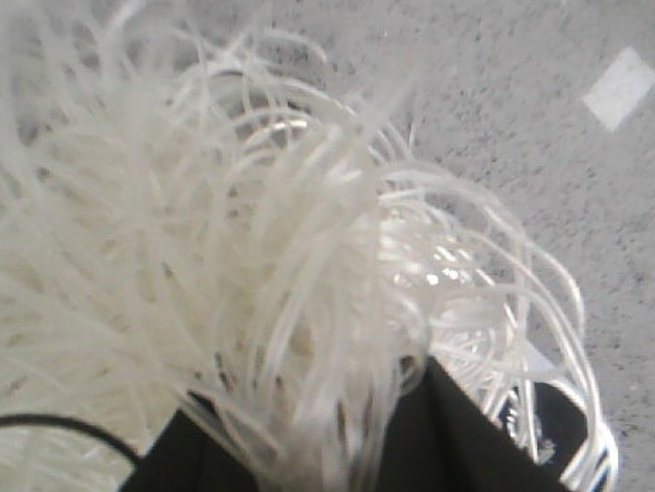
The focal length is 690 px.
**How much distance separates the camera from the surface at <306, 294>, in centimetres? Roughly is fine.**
roughly 11 cm

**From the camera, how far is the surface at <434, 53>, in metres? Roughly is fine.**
roughly 0.29 m

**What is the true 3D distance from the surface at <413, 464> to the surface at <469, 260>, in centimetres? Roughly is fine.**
roughly 17 cm

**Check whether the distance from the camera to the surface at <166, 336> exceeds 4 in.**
yes

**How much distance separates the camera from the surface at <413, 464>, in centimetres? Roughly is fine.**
roughly 9 cm

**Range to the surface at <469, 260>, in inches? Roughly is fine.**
roughly 10 in

